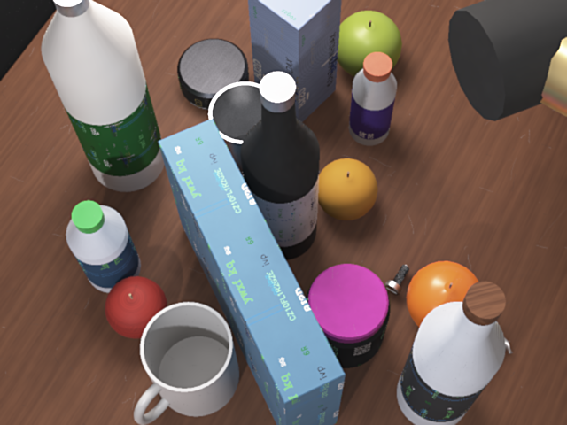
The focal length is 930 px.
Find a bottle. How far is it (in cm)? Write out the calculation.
Position in the image: (104, 93)
Opposite edges: (63, 104), (145, 81)
Size in the image = √((145 - 63)² + (104 - 81)²) = 85 px
Real size ≈ 8.5 cm
Distance = focal length × real size / size in the image = 930 × 8.5 / 85 = 93.0 cm
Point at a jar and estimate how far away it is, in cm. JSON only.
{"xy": [351, 312], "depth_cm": 90.5}
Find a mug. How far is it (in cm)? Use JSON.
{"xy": [187, 362], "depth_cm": 98.6}
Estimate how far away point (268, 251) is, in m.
0.827
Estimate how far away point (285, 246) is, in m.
1.000
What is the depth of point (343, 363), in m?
0.961
